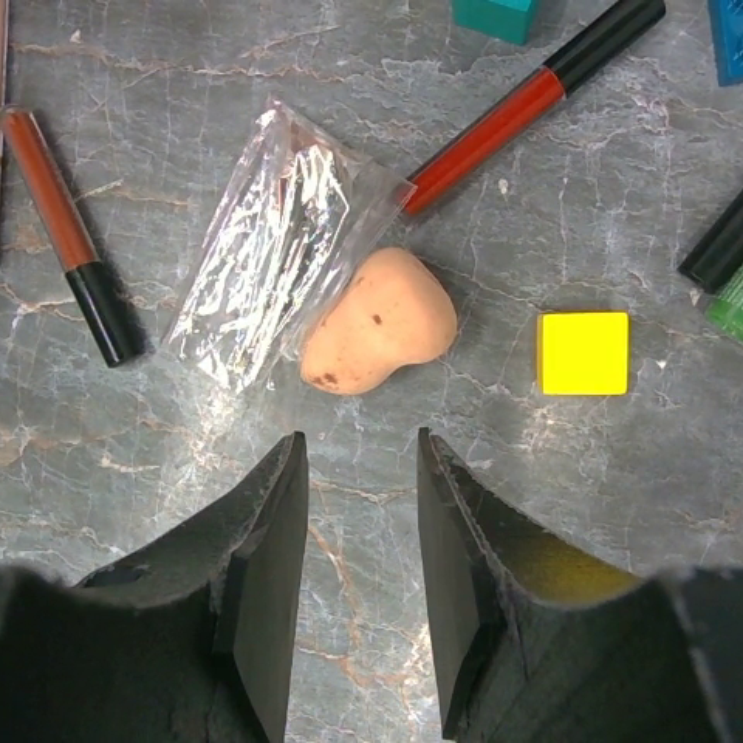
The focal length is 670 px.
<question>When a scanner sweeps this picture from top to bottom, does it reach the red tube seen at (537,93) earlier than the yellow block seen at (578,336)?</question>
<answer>yes</answer>
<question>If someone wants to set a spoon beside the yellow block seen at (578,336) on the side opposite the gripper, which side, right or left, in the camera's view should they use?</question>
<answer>right</answer>
